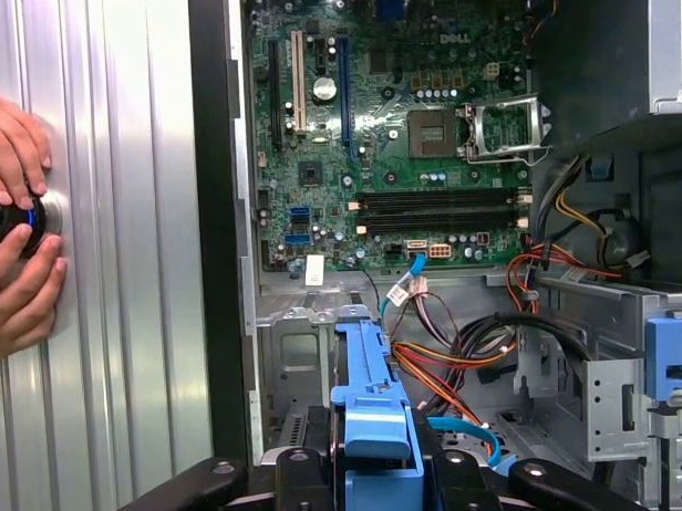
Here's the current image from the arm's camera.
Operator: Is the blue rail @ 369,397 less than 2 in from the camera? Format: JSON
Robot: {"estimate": false}
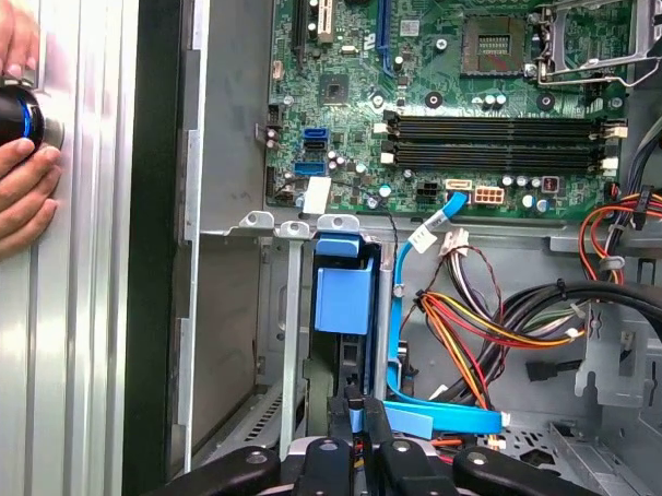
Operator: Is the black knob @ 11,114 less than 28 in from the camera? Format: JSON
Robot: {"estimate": true}
